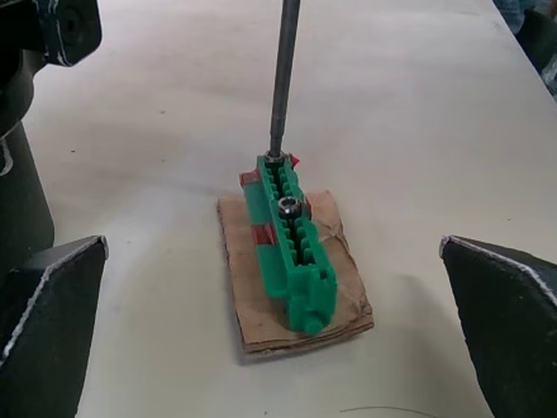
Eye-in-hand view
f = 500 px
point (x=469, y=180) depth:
148 millimetres.
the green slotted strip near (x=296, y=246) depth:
103 millimetres.
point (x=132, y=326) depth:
102 millimetres.
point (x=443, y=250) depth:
102 millimetres.
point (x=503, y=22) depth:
243 millimetres.
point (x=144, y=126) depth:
157 millimetres.
